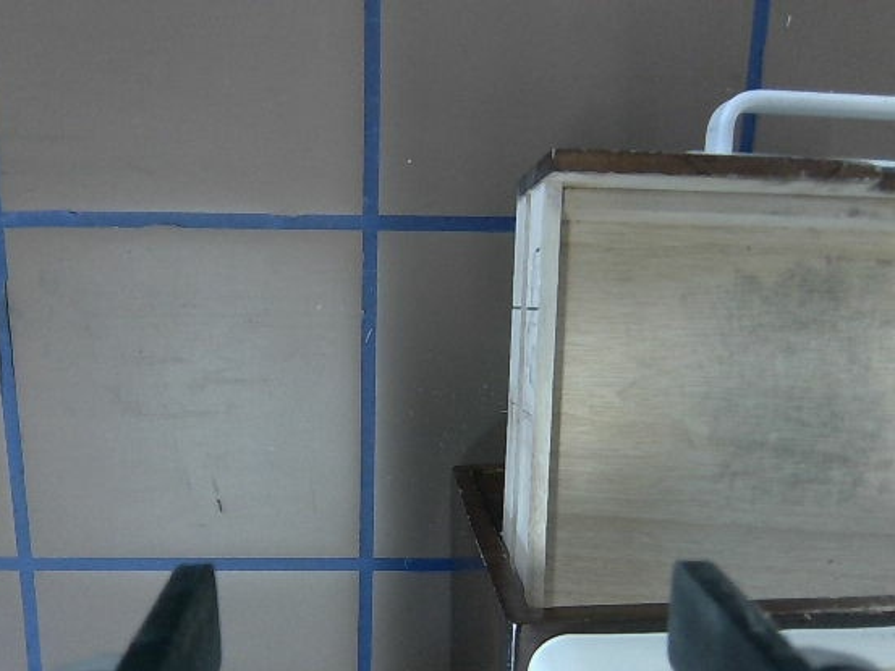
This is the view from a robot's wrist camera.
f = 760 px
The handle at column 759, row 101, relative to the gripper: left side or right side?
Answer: Right
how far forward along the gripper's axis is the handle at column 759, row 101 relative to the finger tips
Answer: 21.2 cm
